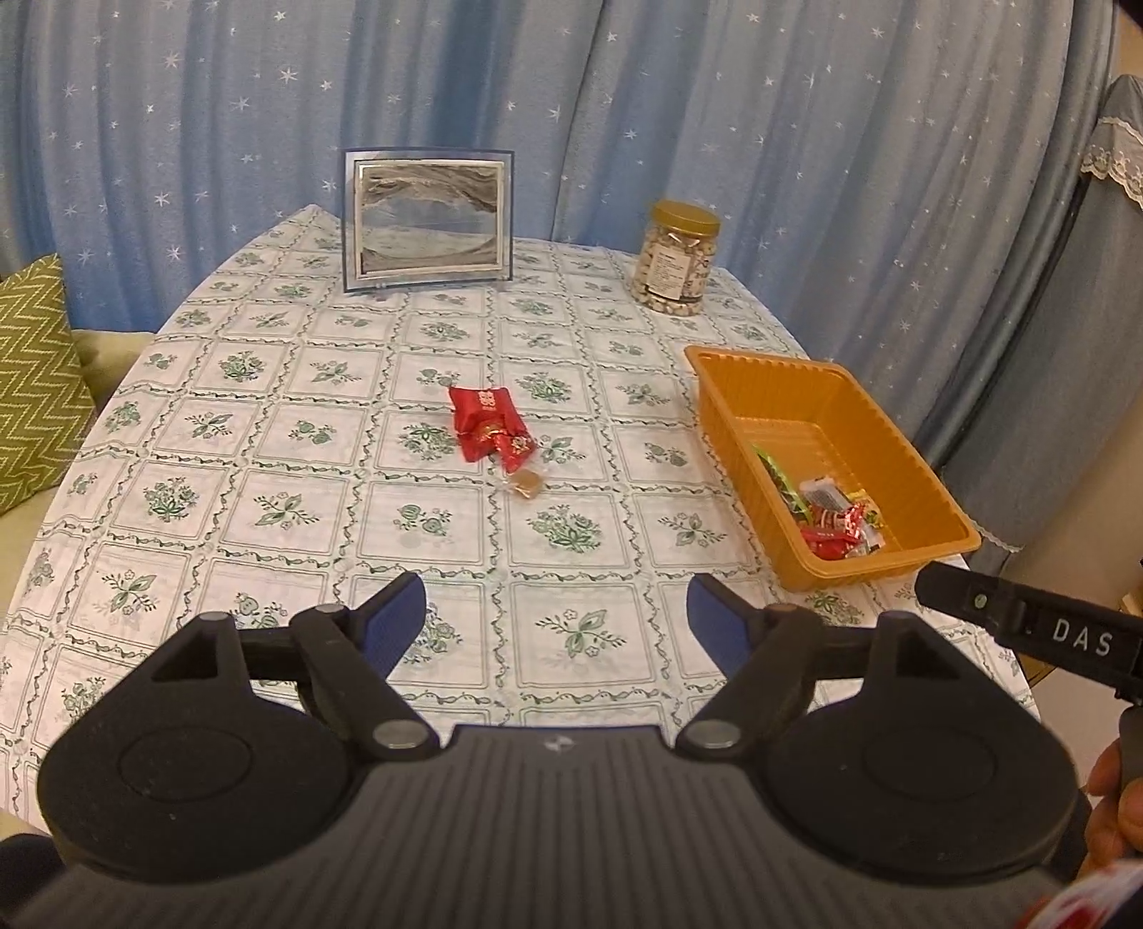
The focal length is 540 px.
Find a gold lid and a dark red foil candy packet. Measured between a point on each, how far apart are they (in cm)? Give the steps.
Gold lid: pixel (684, 217), depth ≈ 63.4 cm
Dark red foil candy packet: pixel (486, 421), depth ≈ 42.9 cm
Gap in the image plane ≈ 35.8 cm
Depth gap = 63.4 - 42.9 = 20.5 cm
Distance = √(gap in the image plane² + depth gap²) = √(35.8² + 20.5²) = 41.3 cm
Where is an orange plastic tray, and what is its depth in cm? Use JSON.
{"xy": [807, 414], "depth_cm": 55.0}
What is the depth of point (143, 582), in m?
0.27
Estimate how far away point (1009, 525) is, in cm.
105.8
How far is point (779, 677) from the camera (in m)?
0.07
